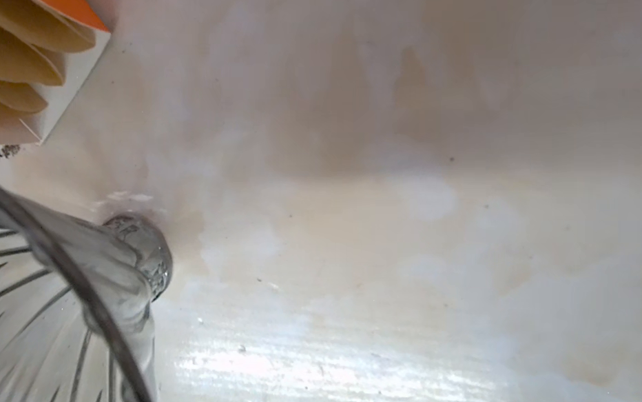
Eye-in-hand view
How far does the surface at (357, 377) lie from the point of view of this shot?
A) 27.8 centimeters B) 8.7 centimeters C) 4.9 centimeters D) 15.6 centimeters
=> D) 15.6 centimeters
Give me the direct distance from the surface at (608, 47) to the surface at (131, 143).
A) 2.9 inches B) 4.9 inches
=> B) 4.9 inches
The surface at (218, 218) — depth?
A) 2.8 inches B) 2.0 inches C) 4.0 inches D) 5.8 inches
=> D) 5.8 inches
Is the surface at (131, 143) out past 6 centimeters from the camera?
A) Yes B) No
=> A) Yes
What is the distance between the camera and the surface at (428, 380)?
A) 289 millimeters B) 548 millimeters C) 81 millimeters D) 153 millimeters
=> D) 153 millimeters
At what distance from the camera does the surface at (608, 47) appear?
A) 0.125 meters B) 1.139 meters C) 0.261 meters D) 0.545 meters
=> A) 0.125 meters
